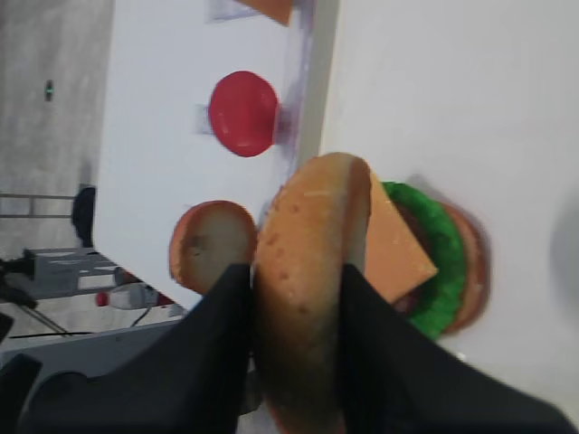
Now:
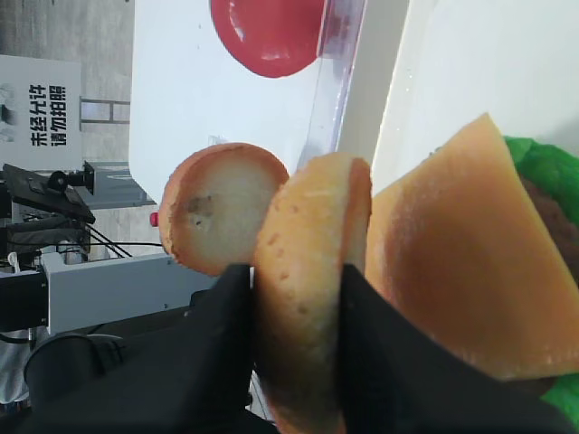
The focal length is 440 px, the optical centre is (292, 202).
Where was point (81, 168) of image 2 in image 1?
[21, 255]
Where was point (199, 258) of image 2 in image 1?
[197, 280]
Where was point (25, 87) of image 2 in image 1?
out of view
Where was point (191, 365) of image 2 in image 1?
on the gripper
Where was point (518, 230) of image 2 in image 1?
[386, 217]
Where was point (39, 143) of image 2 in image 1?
out of view
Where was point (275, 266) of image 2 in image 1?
moved
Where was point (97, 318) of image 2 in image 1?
hidden
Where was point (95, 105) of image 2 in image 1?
[11, 199]
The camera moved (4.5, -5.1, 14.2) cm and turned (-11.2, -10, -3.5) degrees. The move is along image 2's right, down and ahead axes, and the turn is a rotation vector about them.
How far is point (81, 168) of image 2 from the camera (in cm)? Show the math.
In image 1: (21, 255)
Lens distortion: small
With the camera's turn undone = (21, 255) rotated by (11.2, 10, 3.5) degrees = (118, 155)
Shift in x = 118 − 81 = 37 px
Pixels from centre = 118 − 292 = -174 px
Depth = (focal length × move right − pixels from centre × move ahead) ÷ shift = (440 × 4.5 − (-174) × 14.2) ÷ 37 = (1980 − (-2470.8)) ÷ 37 = 4450.8 ÷ 37 = 120.3 cm
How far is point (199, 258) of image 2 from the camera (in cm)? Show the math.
In image 1: (197, 280)
Lens distortion: small
With the camera's turn undone = (197, 280) rotated by (11.2, 10, 3.5) degrees = (274, 189)
Shift in x = 274 − 199 = 75 px
Pixels from centre = 274 − 292 = -18 px
Depth = (focal length × move right − pixels from centre × move ahead) ÷ shift = (440 × 4.5 − (-18) × 14.2) ÷ 75 = (1980 − (-255.6)) ÷ 75 = 2235.6 ÷ 75 = 29.8 cm
